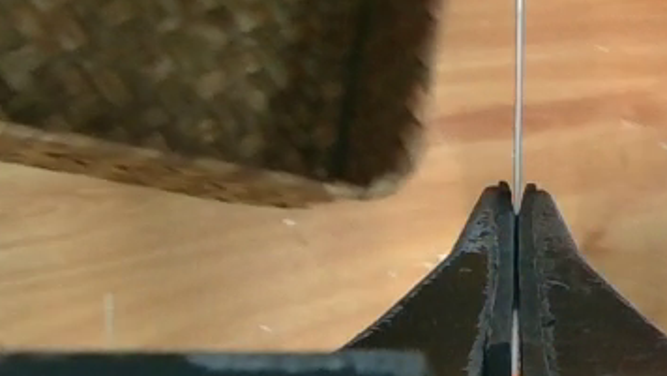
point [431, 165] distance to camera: 14 inches
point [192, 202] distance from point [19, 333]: 3 inches
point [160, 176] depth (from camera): 10 inches
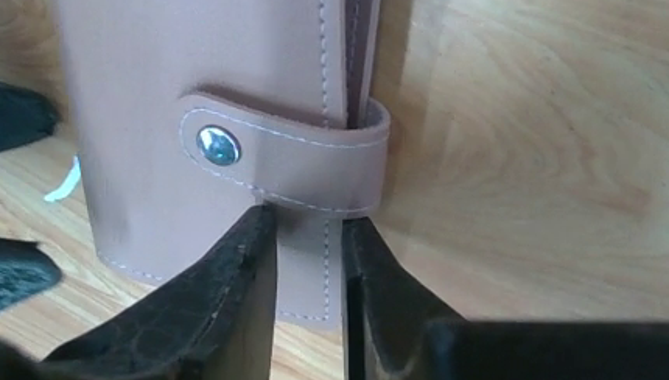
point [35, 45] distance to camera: 7 inches
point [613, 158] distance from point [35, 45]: 6 inches
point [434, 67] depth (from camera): 5 inches
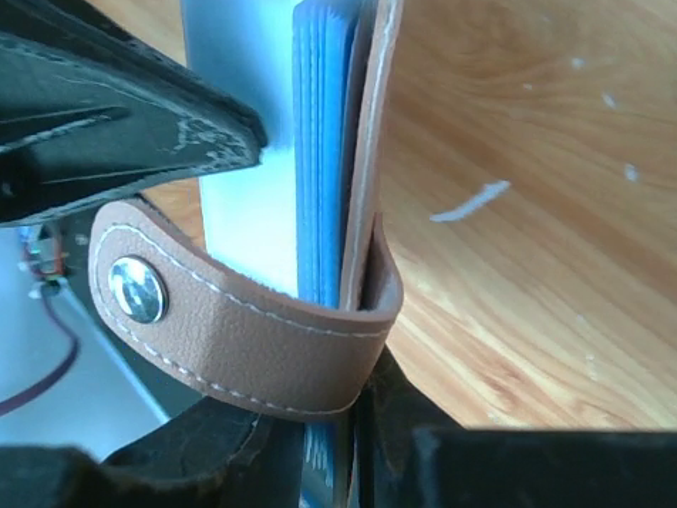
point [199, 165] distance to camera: 7 inches
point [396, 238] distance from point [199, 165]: 3 inches
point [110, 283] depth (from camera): 4 inches
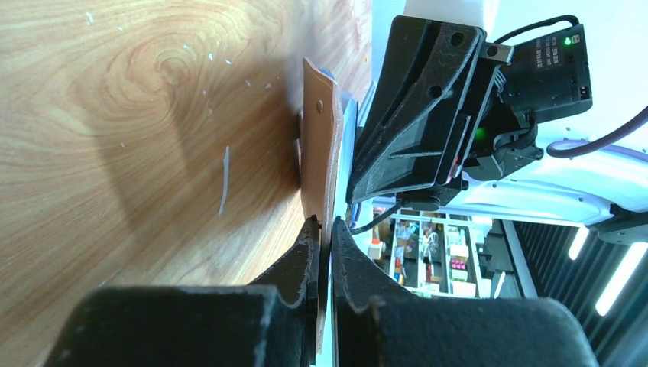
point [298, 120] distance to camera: 10 inches
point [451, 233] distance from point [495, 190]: 205 inches
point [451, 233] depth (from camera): 207 inches
